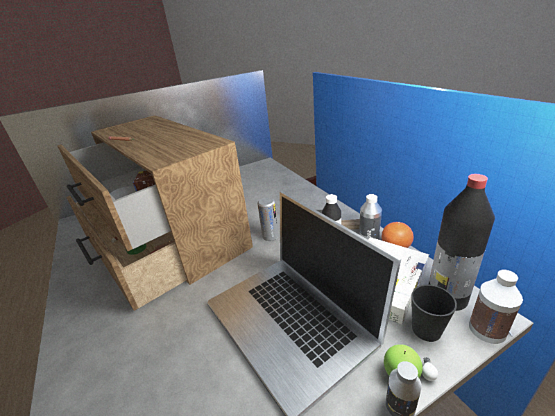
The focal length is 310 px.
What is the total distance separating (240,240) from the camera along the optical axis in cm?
92.8

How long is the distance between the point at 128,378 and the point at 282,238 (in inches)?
18.23

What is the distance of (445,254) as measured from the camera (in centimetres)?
64.9

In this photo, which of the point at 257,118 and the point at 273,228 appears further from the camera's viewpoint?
the point at 257,118

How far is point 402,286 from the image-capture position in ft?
2.347

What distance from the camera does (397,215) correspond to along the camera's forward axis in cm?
133.3

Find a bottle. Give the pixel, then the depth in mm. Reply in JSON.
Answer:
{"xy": [496, 308], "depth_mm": 585}

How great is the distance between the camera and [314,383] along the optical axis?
1.914ft

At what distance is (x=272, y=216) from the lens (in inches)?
37.17

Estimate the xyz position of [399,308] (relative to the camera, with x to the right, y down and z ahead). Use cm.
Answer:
(26.0, 21.5, 66.8)

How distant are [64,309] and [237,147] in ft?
3.093

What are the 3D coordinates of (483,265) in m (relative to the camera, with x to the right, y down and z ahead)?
(0.689, 0.192, 1.047)

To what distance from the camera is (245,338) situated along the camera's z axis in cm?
68.0

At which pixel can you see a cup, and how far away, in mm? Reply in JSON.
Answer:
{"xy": [432, 304], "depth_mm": 667}

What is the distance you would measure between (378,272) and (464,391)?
1.149 meters

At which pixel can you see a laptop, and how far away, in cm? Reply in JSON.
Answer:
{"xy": [311, 308], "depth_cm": 73.2}

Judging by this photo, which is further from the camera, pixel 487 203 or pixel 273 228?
pixel 273 228

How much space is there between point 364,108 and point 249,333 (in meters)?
1.015

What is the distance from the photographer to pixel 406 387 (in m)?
0.489

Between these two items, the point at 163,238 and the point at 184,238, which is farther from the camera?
the point at 163,238
